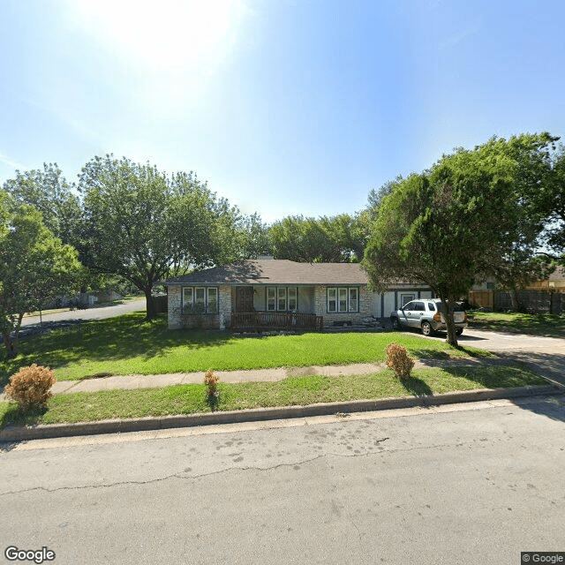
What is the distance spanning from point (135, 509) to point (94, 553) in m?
0.56

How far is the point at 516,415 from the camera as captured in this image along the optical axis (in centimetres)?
576

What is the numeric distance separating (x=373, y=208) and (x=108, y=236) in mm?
30006

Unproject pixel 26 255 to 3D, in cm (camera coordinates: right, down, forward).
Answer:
(-923, -97, 1041)

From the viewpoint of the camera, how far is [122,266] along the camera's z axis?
20.3 m

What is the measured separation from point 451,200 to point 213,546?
32.5 ft

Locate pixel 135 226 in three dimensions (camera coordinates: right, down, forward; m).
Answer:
(-9.77, -3.73, 19.22)

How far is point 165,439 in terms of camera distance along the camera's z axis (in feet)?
16.5

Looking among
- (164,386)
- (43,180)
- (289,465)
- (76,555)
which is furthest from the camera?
(43,180)

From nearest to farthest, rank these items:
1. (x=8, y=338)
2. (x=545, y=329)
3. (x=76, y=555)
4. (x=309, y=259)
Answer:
(x=76, y=555) < (x=8, y=338) < (x=545, y=329) < (x=309, y=259)

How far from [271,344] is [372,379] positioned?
17.3 feet

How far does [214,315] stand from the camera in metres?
17.2

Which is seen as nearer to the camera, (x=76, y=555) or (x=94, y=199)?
(x=76, y=555)

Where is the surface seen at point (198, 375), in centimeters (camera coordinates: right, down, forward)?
(-232, 256, 794)

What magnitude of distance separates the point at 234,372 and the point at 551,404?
24.5 ft

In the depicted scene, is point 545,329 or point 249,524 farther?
point 545,329

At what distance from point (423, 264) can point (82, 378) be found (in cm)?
1082

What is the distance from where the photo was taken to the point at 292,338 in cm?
1341

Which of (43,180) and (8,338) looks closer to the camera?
(8,338)

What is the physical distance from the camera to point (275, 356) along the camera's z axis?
385 inches

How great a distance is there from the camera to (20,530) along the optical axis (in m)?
3.04

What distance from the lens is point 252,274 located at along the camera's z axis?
732 inches

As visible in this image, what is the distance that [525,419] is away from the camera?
18.2ft
